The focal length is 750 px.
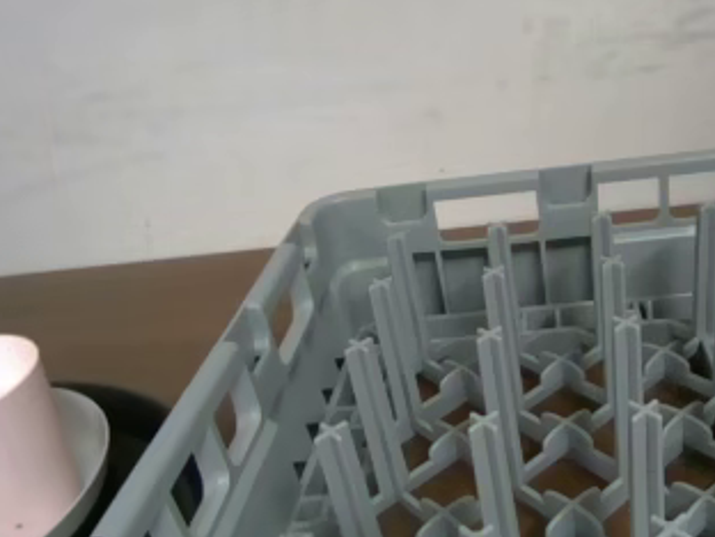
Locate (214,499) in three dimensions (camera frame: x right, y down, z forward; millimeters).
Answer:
(-53, 88, 289)

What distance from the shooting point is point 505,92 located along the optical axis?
0.569 m

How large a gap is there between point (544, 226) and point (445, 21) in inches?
8.23

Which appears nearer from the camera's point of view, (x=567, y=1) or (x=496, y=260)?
(x=496, y=260)

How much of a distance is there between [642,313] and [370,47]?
29.5 centimetres

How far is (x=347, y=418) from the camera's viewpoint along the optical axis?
0.384m

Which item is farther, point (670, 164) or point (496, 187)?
point (496, 187)

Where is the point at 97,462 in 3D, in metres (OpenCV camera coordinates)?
(-0.127, 0.097, 0.390)

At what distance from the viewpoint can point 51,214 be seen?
0.698 m

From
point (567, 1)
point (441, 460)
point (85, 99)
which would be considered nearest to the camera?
point (441, 460)

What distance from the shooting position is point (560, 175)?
41.5 centimetres

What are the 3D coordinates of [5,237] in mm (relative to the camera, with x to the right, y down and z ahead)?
(-306, -26, 717)

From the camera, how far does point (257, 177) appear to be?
643 mm

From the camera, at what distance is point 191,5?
594mm

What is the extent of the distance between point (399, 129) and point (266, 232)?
151 millimetres

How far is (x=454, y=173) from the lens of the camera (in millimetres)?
604

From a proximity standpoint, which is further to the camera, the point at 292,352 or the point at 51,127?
the point at 51,127

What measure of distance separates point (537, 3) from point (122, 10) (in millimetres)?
313

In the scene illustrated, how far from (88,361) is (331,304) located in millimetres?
213

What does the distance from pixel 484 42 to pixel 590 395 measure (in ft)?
0.986

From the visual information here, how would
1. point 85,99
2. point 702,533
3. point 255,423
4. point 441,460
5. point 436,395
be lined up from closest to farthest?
point 702,533, point 255,423, point 441,460, point 436,395, point 85,99

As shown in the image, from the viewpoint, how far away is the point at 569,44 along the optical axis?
54.4cm

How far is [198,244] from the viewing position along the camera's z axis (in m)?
0.682
